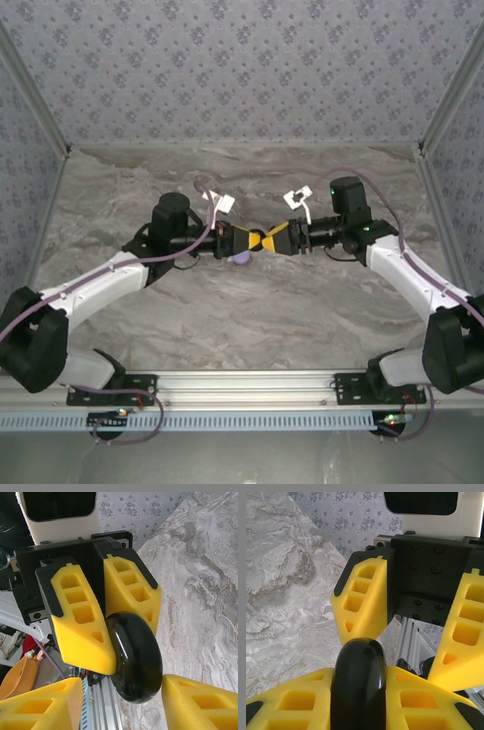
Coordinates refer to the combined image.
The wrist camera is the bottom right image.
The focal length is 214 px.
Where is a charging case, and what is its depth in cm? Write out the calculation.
Pixel: (359, 684)
Endpoints: (331, 684), (385, 684)
Size in the image = 385 - 331 = 54 px
True size ≈ 1.9 cm
Distance = focal length * true size / size in the image = 214 * 1.9 / 54 = 7.5 cm
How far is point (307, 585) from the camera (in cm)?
45.6
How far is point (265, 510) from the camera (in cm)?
48.7
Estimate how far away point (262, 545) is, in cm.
42.2
